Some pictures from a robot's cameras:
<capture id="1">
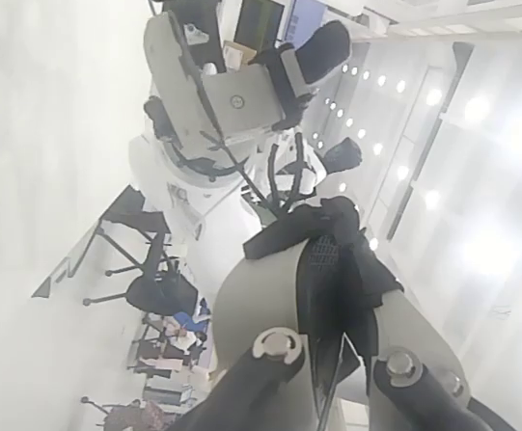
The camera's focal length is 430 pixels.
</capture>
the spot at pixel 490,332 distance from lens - 4.45 metres.
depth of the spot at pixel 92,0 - 0.49 metres.
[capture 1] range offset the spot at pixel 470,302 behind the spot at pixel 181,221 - 4.40 metres.
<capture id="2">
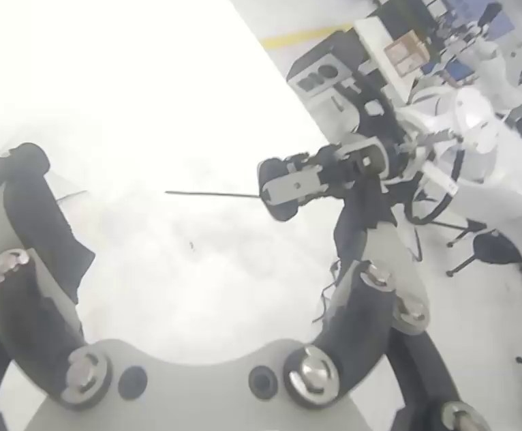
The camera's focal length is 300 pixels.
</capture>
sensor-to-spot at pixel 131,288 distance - 0.30 metres.
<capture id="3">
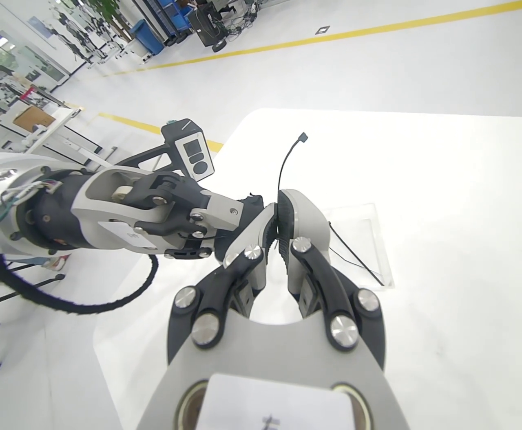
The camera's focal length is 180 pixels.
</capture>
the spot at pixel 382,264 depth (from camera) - 0.22 metres.
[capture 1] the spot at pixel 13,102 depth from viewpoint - 0.38 metres.
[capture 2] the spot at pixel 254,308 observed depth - 0.42 metres.
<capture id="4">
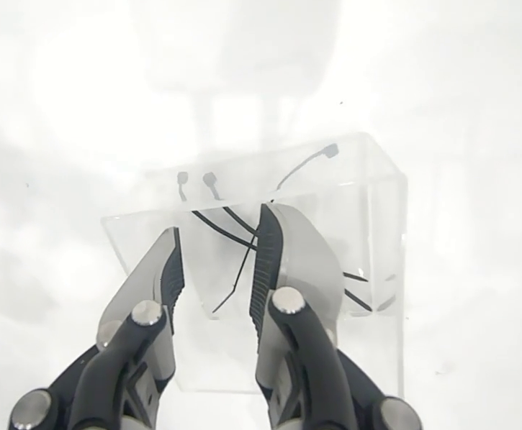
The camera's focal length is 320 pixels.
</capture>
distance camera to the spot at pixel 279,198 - 0.14 metres.
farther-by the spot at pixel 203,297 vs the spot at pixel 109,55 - 0.05 metres.
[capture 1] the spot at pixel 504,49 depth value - 5.03 metres.
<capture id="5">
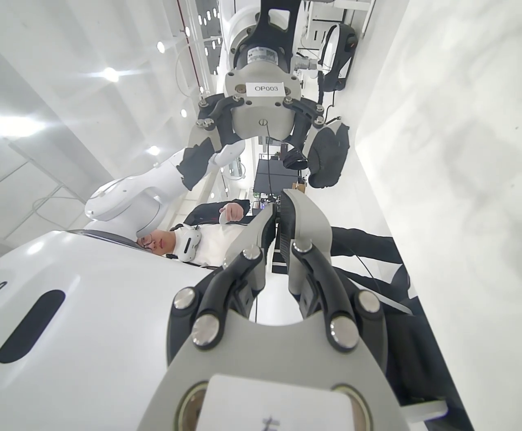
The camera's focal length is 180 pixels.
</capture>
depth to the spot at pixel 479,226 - 0.17 metres.
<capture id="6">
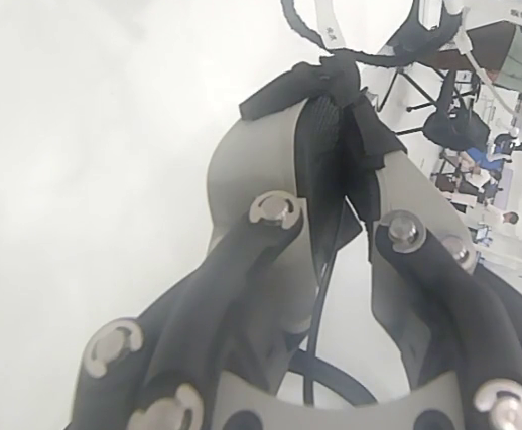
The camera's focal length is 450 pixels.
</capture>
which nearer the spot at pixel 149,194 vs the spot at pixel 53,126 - The spot at pixel 53,126.
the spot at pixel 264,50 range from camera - 0.40 metres.
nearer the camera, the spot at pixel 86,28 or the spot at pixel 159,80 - The spot at pixel 86,28.
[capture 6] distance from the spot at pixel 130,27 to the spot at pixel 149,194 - 0.12 metres.
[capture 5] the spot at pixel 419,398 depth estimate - 0.40 metres.
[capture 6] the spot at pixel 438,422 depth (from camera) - 0.07 metres.
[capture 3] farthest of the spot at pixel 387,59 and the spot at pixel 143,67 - The spot at pixel 143,67.
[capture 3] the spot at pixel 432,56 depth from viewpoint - 1.20 metres.
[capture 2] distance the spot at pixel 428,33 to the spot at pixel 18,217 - 3.26 metres.
